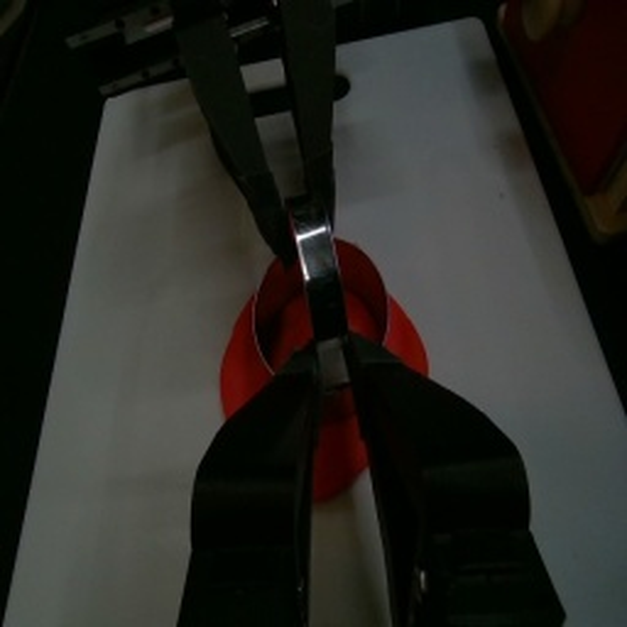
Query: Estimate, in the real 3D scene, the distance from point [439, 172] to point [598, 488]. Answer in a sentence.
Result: Taking depth into account, point [439, 172] and point [598, 488] are 14.6 cm apart.
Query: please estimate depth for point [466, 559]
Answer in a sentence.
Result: The camera's distance to point [466, 559] comes out to 6.7 cm.
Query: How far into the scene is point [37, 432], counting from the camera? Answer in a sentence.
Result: Point [37, 432] sits 20.4 cm from the camera.
